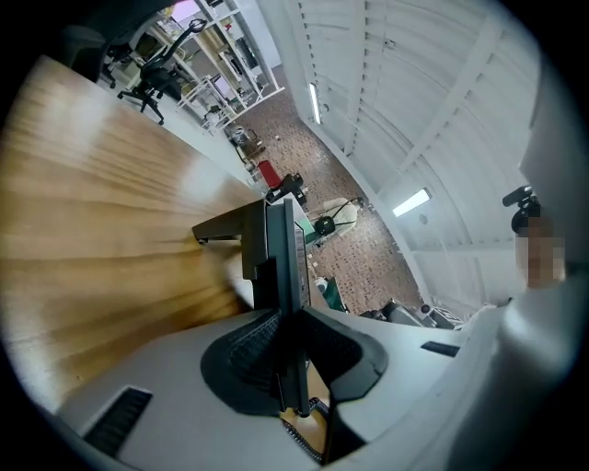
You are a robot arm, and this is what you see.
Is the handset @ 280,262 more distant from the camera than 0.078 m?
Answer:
yep
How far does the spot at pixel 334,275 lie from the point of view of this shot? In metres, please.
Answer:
3.230 m
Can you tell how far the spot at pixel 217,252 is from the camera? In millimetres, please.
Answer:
162 mm
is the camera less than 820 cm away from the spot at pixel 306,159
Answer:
yep
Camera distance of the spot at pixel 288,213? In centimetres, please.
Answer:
11.2 cm
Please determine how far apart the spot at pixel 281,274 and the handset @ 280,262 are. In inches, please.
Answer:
0.4 in
